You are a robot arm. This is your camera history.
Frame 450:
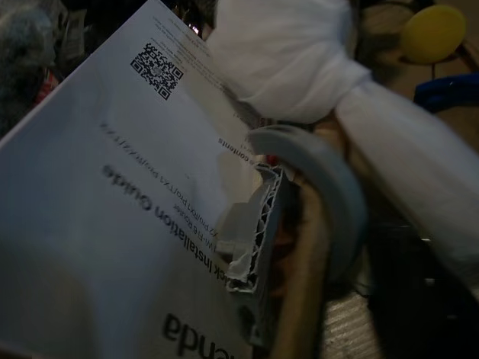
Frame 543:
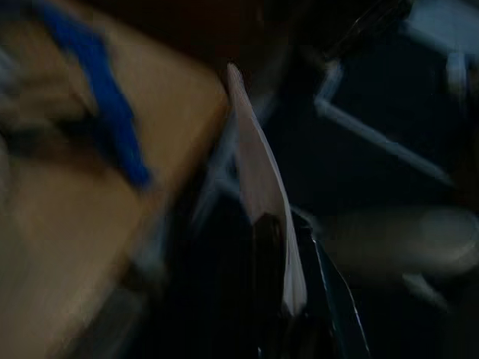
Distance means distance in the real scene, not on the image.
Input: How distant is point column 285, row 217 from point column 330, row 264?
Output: Around 0.6 in.
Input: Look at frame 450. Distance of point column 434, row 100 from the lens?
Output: About 6.5 in.
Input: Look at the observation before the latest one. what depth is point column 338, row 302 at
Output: Its depth is about 4.8 in.
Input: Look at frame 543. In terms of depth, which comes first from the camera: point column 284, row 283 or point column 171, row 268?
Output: Point column 284, row 283 sits closer.
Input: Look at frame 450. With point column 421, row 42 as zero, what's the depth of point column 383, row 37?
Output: Roughly 1.1 in.
